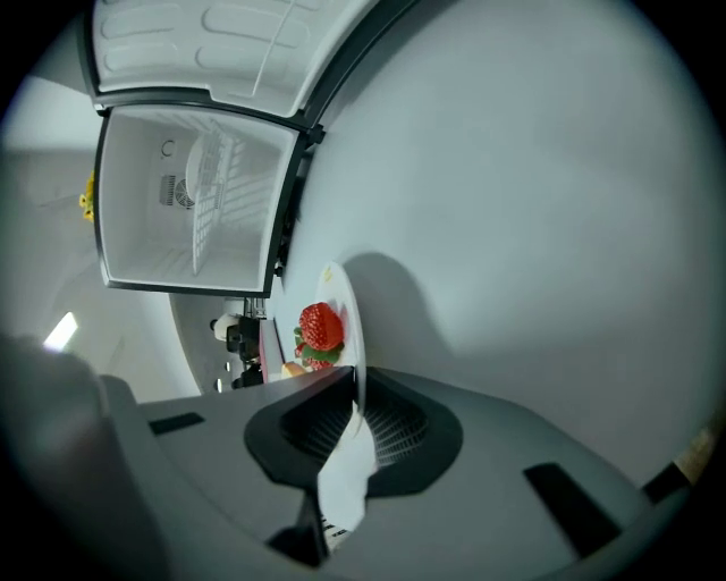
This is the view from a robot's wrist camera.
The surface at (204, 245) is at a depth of 0.430 meters.
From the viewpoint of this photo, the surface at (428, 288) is 0.097 meters away.
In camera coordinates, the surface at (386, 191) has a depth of 0.131 meters.
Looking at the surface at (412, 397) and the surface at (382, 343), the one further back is the surface at (382, 343).
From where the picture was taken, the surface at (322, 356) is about 0.134 meters away.
